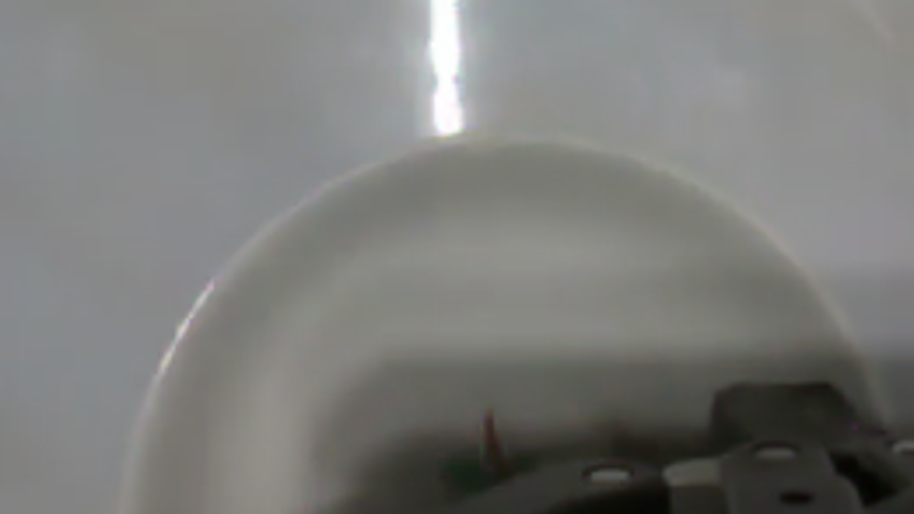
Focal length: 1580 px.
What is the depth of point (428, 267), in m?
0.215
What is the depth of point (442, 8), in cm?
22.9
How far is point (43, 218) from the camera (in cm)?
22.3
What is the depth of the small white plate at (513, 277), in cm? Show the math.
Physical span ≈ 9.4 cm
Edges: (128, 473), (757, 227)
Apparent span = √((757 − 128)² + (473 − 227)²) = 675 px
Depth = focal length × physical span / apparent span = 1580 × 9.4 / 675 = 22.0 cm
